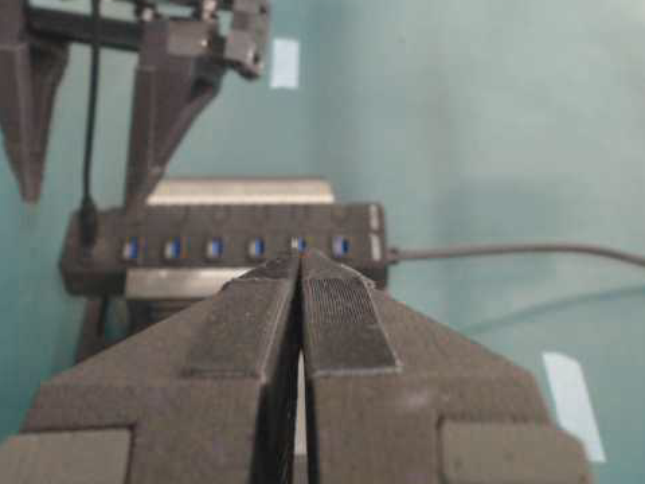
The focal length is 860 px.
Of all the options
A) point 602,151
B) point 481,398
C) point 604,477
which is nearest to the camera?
point 481,398

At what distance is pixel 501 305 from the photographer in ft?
1.50

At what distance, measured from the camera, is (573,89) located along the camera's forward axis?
0.58 m

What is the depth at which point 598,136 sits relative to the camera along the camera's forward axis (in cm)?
55.2

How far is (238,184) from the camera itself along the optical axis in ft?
1.54

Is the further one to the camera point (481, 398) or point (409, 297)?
point (409, 297)

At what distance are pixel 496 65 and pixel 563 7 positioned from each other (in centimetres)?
9.6

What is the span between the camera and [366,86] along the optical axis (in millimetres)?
582

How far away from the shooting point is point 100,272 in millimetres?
421

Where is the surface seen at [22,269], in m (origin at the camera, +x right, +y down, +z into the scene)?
(-0.165, 0.015, 0.470)

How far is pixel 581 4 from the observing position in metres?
0.65

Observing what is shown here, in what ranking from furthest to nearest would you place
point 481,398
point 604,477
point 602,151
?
point 602,151, point 604,477, point 481,398

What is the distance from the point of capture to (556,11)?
0.65 meters

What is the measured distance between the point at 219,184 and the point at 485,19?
10.97 inches

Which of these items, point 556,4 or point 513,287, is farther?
point 556,4

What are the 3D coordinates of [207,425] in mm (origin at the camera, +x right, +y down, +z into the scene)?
(-11, 17, 79)

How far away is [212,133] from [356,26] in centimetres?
15.3

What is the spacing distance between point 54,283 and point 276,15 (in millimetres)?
279

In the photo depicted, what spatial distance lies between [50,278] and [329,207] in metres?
0.16

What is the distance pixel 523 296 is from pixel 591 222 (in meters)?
0.07

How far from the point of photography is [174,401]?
8.1 centimetres

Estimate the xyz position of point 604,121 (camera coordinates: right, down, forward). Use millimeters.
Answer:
(185, -79, 561)
